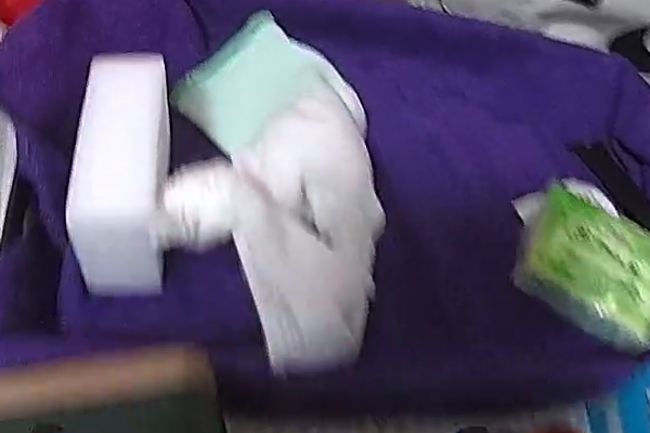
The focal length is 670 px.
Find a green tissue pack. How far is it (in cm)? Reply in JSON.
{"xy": [597, 266], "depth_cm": 27.2}
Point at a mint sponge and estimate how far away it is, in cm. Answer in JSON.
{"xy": [245, 77], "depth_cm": 30.4}
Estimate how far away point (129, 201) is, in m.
0.219
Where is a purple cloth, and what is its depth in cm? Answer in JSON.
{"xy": [434, 163], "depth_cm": 32.0}
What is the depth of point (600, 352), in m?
0.276
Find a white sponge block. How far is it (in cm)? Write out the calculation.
Location: (115, 174)
Edge pixels: (69, 172), (168, 176)
Size in pixels = sqrt((168 - 69)**2 + (176 - 172)**2) = 99 px
Real size ~ 3.5 cm
Depth = focal length * real size / size in pixels = 670 * 3.5 / 99 = 23.7 cm
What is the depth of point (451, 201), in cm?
30.9
